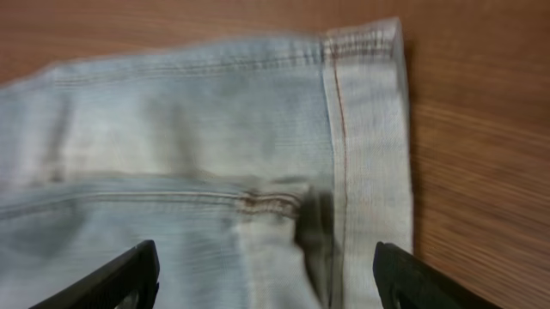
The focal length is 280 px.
Question: Along the approach axis, how far is the denim seen at (268, 114) ahead of the jaws? (Unit: millimetres) Tell me briefly.
Answer: 86 millimetres more.

Question: For the tool to point directly at the denim seen at (268, 114), does it move up or down in the camera picture? Tell me briefly.
Answer: Up, as the camera sees it.

Question: By how much, and which way, is the denim seen at (268, 114) off to the side of the gripper? (Unit: millimetres) Tell me briefly.
Answer: Just about 3 millimetres left.

